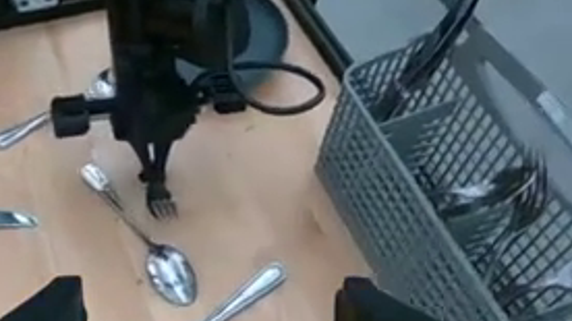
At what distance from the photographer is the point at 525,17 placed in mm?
2365

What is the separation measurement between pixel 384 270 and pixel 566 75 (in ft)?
5.829

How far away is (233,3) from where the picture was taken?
1.748 feet

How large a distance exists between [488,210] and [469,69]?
0.392 feet

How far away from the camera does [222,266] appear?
2.048ft

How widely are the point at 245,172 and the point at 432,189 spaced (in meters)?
0.185

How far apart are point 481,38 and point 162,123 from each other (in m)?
0.268

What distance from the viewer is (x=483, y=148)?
23.41 inches

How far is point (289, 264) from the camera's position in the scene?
2.096 ft

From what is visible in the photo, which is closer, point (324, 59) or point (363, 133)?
point (363, 133)

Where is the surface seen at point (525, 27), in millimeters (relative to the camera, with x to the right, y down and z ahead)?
(736, -418, 2333)

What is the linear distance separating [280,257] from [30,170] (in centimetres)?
26.4

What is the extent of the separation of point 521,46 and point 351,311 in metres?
2.308

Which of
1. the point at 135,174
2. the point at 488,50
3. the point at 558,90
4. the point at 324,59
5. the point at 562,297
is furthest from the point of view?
the point at 558,90

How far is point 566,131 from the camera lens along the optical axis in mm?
527

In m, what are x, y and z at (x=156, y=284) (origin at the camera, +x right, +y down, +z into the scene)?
(-0.118, 0.113, 0.594)

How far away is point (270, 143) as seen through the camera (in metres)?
0.728

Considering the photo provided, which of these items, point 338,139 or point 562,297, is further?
point 338,139

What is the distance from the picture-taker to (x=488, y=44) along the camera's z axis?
1.911 feet

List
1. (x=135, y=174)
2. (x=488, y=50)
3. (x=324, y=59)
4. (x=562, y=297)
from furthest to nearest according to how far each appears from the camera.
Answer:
(x=324, y=59), (x=135, y=174), (x=488, y=50), (x=562, y=297)

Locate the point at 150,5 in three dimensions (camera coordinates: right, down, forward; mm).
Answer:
(-109, -124, 529)

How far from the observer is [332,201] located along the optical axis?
0.694 metres

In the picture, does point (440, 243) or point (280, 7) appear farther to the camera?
point (280, 7)
